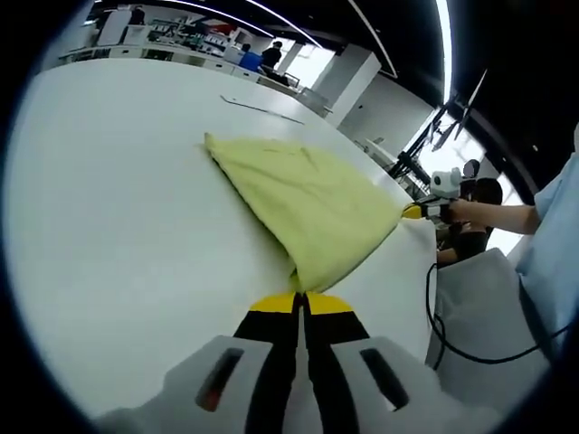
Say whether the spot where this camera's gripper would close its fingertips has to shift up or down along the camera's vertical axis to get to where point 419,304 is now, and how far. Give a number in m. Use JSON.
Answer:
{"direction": "down", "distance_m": 0.075}

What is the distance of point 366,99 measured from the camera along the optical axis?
4.427m

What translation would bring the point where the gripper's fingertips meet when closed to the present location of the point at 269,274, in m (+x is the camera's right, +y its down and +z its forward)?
(-0.018, -0.006, 0.004)

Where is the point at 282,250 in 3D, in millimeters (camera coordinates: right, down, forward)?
(-13, 31, 152)

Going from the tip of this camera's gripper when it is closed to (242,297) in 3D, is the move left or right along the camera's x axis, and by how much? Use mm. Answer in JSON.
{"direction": "left", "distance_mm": 32}

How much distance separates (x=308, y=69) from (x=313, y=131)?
226.17 inches

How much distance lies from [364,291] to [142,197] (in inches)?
8.16

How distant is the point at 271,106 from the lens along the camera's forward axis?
547 mm

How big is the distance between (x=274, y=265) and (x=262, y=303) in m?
0.040

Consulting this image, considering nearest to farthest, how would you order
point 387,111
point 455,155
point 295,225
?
point 295,225
point 455,155
point 387,111

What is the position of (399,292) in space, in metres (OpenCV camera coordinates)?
(0.122, 0.098, 0.193)

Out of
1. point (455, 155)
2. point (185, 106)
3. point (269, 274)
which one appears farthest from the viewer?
point (455, 155)

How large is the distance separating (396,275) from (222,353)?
9.14 inches

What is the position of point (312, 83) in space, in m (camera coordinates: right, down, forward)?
(0.406, -3.721, 4.644)

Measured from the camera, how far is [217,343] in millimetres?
56

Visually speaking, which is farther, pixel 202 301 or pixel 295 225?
pixel 295 225

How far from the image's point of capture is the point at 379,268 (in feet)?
0.678

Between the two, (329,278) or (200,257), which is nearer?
(200,257)

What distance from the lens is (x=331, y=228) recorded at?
196mm

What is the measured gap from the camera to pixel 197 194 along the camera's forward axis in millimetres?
142

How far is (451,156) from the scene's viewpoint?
3.326m

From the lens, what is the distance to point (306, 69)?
4.653 m

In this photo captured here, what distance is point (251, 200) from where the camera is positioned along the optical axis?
166mm

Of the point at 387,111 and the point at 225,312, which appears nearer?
the point at 225,312

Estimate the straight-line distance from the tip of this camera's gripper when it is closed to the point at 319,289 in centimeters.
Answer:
2.5

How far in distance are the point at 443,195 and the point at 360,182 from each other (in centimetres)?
22.1

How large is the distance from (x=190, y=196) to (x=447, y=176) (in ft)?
1.632
